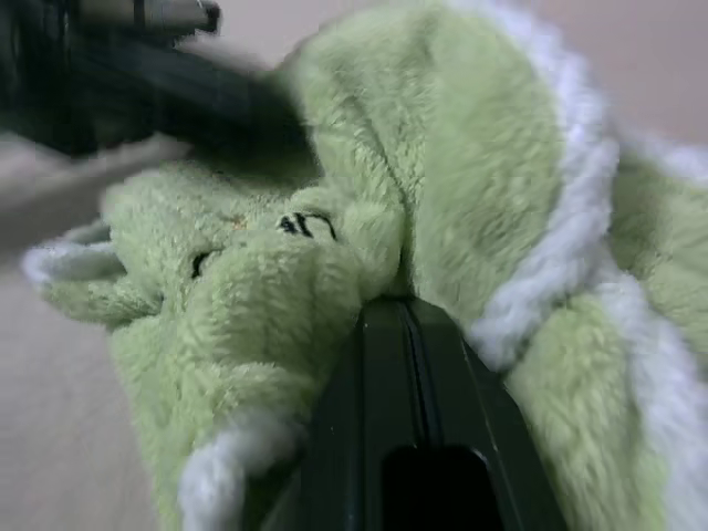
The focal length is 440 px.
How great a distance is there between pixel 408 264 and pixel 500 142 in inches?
1.22

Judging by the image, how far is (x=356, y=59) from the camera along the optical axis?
0.10 m

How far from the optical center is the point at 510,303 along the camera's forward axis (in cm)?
7.4

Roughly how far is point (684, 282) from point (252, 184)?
107 mm

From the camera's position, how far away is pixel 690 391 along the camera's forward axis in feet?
0.21

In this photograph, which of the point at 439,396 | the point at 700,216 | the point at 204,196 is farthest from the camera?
the point at 204,196

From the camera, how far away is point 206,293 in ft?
0.25

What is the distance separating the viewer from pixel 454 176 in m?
0.08

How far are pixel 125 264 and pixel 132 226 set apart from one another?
10 millimetres

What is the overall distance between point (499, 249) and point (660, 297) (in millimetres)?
37

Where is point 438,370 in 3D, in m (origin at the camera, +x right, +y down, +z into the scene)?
(0.014, 0.016, 0.066)

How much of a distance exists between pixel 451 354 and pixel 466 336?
12 mm

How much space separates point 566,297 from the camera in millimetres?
71

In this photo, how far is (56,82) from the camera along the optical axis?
0.452 feet

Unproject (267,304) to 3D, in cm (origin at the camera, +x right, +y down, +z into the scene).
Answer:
(-1.4, 0.7, 7.6)

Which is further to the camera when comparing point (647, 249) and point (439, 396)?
point (647, 249)

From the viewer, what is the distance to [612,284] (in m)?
0.07

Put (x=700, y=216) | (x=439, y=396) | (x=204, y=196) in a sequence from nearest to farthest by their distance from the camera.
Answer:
(x=439, y=396) → (x=700, y=216) → (x=204, y=196)

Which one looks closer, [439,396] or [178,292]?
[439,396]

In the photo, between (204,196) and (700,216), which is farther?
(204,196)

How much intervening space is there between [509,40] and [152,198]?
9.6 centimetres

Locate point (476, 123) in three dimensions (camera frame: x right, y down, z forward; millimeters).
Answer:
(24, -26, 81)

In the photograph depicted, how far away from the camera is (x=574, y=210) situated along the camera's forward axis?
0.233 feet
